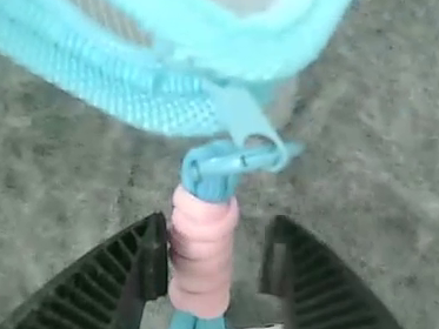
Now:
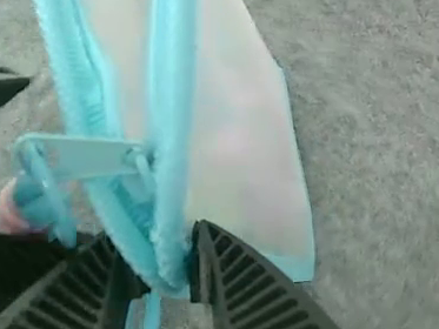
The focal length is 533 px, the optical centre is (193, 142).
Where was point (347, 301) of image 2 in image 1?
out of view
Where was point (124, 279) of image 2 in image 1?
on the gripper
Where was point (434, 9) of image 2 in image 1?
out of view
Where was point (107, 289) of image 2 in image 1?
on the gripper
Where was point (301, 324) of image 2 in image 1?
on the gripper
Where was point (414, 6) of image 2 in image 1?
out of view
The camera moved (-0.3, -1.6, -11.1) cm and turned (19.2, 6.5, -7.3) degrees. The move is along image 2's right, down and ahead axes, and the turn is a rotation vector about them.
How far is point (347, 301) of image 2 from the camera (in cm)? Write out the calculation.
Match in image 1: out of view, so can't triangulate
Depth: about 28.5 cm
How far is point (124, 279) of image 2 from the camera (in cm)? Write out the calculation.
Match in image 1: it moves with the camera, so can't triangulate
Depth: about 11.9 cm
